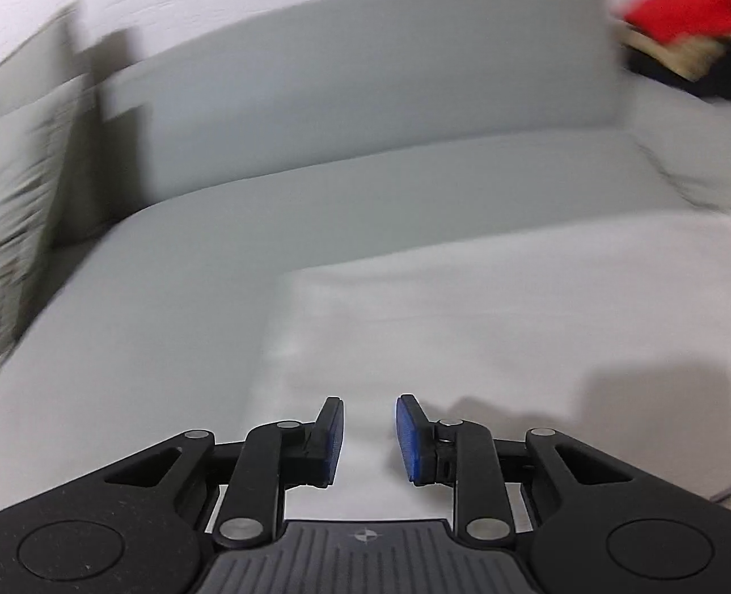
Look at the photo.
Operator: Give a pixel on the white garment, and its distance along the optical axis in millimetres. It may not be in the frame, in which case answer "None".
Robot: (535,314), 292 millimeters
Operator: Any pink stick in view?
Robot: no
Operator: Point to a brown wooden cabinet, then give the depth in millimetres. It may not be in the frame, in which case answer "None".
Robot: None
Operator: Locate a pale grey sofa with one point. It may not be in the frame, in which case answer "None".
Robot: (393,93)
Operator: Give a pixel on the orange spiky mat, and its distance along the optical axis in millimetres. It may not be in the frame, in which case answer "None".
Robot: None
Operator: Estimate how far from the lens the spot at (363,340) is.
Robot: 311 millimeters
